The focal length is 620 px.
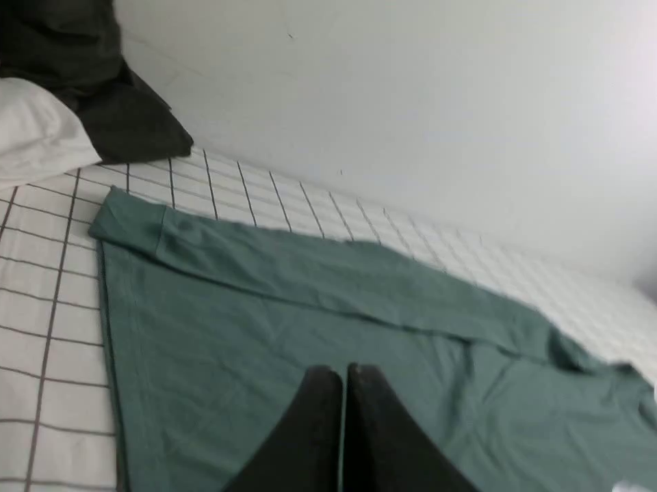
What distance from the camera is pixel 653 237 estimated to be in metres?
1.127

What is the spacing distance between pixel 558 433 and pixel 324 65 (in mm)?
517

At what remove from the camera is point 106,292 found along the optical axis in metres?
0.488

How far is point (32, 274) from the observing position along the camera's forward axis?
1.542ft

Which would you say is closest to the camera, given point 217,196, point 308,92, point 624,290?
point 217,196

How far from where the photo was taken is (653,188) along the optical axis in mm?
1057

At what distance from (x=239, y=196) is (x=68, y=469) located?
0.445m

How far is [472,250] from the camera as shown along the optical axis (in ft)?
3.174

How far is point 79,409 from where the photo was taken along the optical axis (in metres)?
0.387

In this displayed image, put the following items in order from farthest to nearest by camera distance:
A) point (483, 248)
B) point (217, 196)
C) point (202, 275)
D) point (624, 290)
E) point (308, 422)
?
point (624, 290), point (483, 248), point (217, 196), point (202, 275), point (308, 422)

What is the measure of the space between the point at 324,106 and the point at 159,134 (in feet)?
0.785

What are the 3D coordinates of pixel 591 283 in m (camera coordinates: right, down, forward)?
(0.467, 0.066, 1.096)

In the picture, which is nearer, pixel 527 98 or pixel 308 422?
pixel 308 422

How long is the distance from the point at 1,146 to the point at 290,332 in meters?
0.306

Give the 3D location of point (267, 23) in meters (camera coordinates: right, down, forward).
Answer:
(-0.074, -0.271, 0.757)

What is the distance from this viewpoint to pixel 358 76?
821mm

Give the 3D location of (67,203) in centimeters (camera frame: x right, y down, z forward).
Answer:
(-23.8, -3.8, 56.9)

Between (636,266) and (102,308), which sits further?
(636,266)

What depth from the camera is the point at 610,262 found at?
1.140m

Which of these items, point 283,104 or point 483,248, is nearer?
point 283,104

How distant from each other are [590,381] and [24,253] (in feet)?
2.025

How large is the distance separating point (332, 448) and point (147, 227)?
0.520 metres

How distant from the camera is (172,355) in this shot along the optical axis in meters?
0.459
